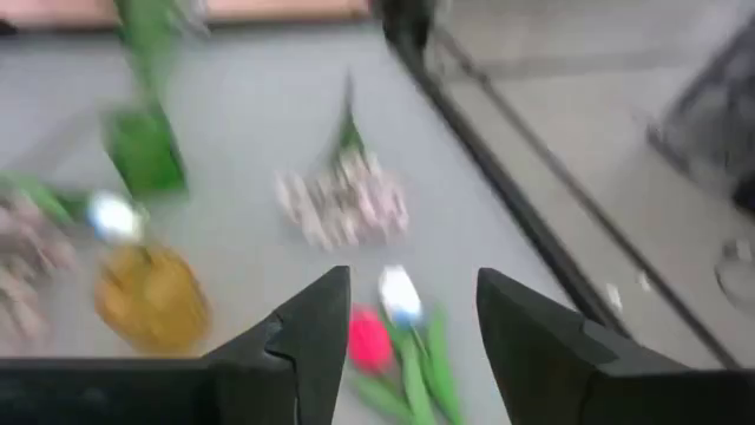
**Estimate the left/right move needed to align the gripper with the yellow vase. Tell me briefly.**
Something like 15.5 cm left.

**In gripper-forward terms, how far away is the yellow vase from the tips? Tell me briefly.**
Still 10.7 cm.

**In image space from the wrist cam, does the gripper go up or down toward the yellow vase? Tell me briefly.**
Down, in its own frame.

